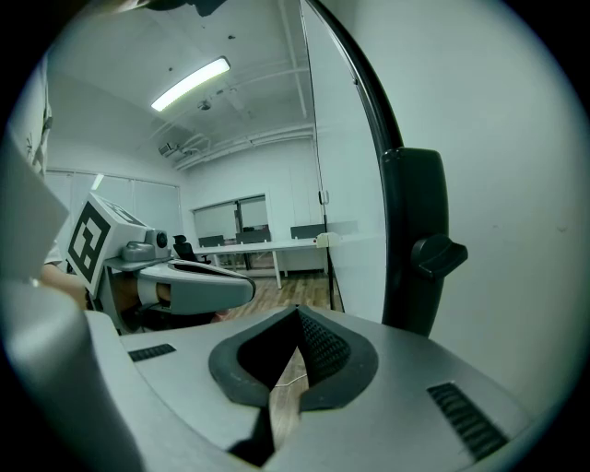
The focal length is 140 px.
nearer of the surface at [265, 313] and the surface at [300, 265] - The surface at [265, 313].
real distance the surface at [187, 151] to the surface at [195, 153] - 0.3 metres.
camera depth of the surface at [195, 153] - 2.6 metres.
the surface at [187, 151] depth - 2.6 metres.
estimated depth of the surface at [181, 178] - 2.9 metres.
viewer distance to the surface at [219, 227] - 3.2 metres.
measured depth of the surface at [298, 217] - 2.8 metres.
